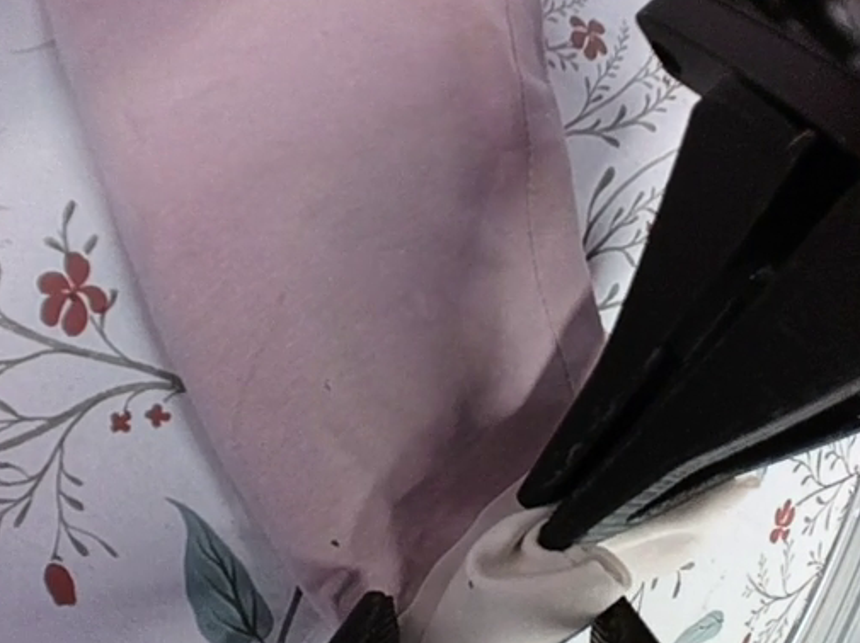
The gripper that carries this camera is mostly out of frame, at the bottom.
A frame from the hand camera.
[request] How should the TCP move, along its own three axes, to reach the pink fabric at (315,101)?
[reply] 34 millimeters to the left / 82 millimeters up / 45 millimeters forward.
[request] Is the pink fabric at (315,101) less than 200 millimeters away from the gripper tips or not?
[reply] Yes.
